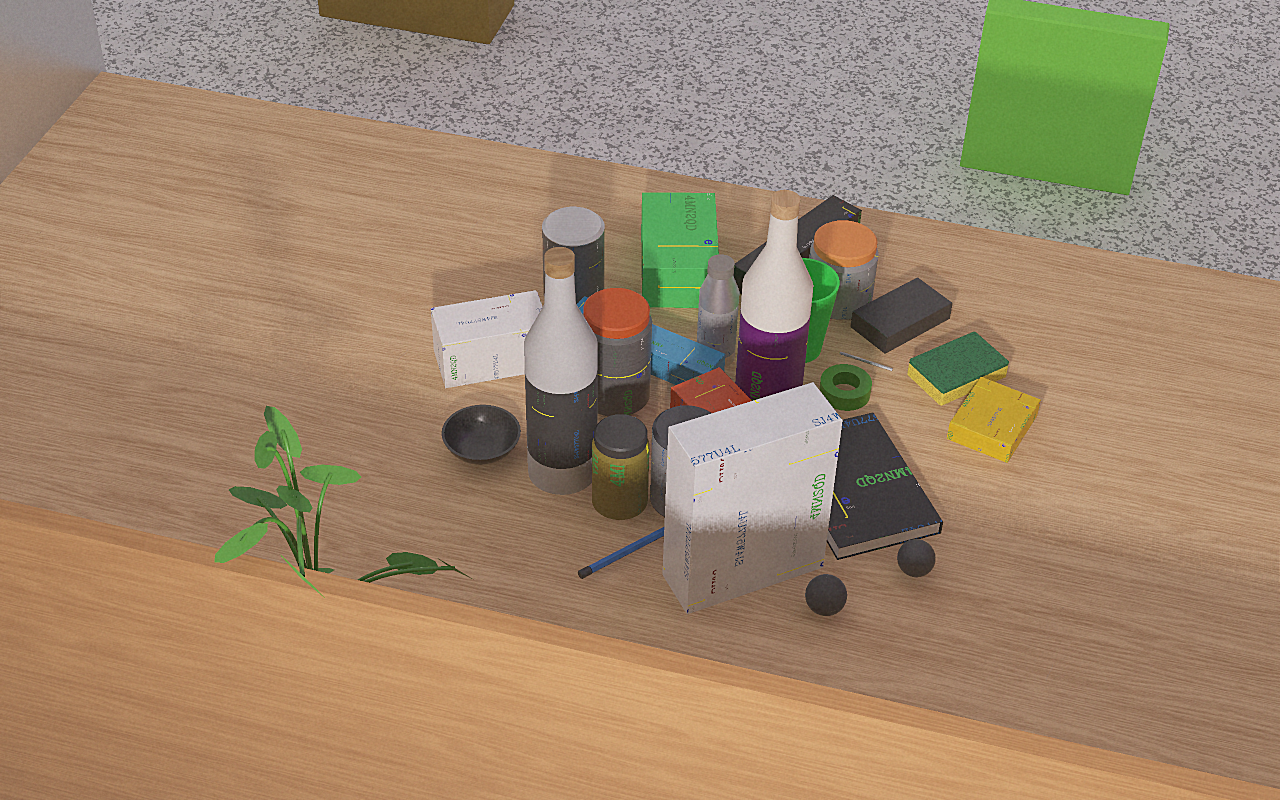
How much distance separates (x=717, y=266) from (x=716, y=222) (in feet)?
0.66

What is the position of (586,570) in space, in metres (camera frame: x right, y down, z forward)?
(-0.055, 0.177, 1.896)

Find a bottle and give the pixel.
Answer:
[719, 307]

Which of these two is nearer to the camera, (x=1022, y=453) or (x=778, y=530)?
(x=778, y=530)

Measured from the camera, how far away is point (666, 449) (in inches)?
74.47

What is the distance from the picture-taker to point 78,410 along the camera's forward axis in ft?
6.79

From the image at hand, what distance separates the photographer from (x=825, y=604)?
1.84m

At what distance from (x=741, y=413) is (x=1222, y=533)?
0.58 metres

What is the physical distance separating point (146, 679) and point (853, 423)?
82.4cm

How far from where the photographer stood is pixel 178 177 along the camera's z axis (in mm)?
2393

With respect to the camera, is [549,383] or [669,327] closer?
[549,383]

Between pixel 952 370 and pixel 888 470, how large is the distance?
0.594ft

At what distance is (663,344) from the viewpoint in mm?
2117

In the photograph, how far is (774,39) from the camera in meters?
3.93

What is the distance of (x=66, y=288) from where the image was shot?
2.23 metres

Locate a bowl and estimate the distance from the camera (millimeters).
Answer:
(481, 434), 2047 millimeters

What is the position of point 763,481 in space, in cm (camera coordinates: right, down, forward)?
(12.0, 7.9, 177.9)

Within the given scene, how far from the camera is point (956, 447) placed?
80.81 inches

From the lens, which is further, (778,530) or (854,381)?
(854,381)
